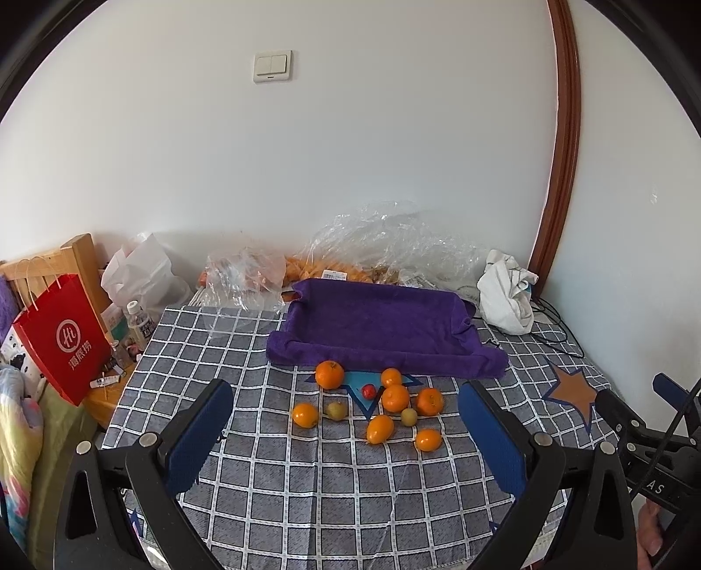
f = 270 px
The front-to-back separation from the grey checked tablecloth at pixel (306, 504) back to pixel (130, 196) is 31.0 centimeters.
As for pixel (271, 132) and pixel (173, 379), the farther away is pixel (271, 132).
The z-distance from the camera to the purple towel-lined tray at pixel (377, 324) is 51.3 centimeters.
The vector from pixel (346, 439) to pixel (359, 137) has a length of 60.1 centimeters.
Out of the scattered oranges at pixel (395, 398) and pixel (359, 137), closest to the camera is the scattered oranges at pixel (395, 398).
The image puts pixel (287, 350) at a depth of 40.1 centimeters.
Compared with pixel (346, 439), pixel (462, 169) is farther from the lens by 26.5 centimeters.
